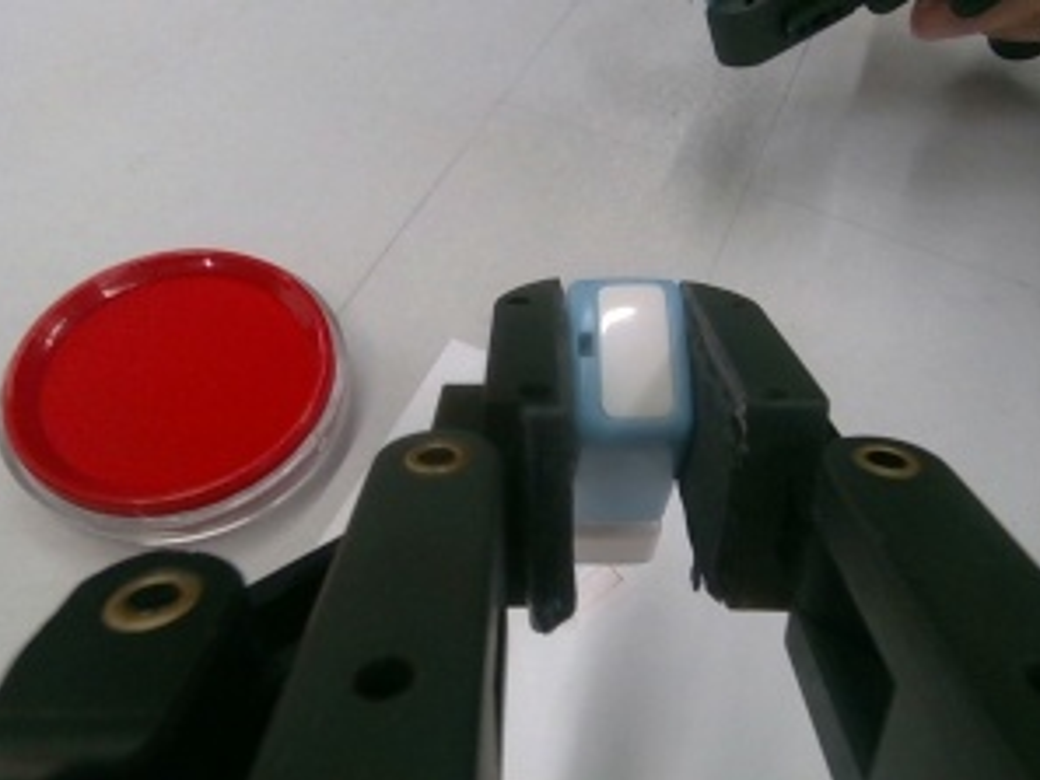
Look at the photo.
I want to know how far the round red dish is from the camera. 7.2 inches
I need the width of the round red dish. 3.0 inches
